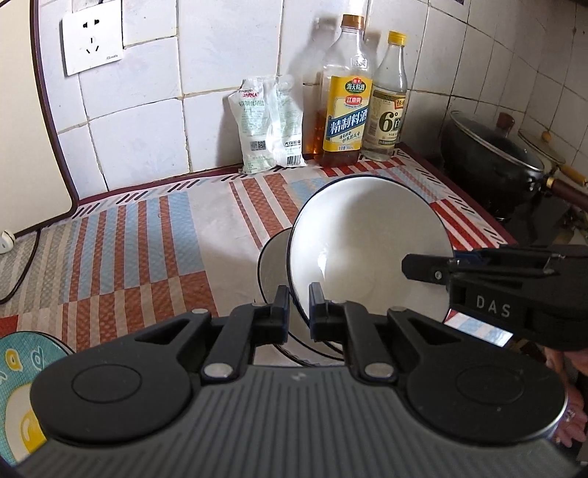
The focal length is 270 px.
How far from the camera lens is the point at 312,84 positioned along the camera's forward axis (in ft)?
1.366

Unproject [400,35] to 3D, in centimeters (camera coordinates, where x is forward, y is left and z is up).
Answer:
(35.4, -17.5, 32.1)

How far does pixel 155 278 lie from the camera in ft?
0.893

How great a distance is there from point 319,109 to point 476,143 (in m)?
0.307

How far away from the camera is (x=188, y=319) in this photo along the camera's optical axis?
0.085 metres

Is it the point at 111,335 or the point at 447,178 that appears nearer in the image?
the point at 111,335

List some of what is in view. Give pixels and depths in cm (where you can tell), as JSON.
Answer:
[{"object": "white packet", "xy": [268, 125], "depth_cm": 39.7}, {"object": "black wok", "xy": [492, 161], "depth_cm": 41.2}, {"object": "colourful plate", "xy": [18, 389]}]

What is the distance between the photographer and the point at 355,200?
174 mm

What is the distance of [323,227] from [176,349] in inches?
4.78

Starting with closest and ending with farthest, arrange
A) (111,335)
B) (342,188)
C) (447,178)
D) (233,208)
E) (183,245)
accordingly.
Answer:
(342,188) → (111,335) → (183,245) → (233,208) → (447,178)

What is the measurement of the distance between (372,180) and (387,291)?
0.077 meters

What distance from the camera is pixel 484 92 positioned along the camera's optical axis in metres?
0.592

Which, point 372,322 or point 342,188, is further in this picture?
point 342,188

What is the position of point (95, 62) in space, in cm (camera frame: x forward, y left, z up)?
(24.1, 26.8, 22.0)

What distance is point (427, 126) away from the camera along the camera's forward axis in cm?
59.3

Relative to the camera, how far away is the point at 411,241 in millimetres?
185

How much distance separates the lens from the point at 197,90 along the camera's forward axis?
35.0 cm

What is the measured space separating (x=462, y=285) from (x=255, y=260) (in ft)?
0.753
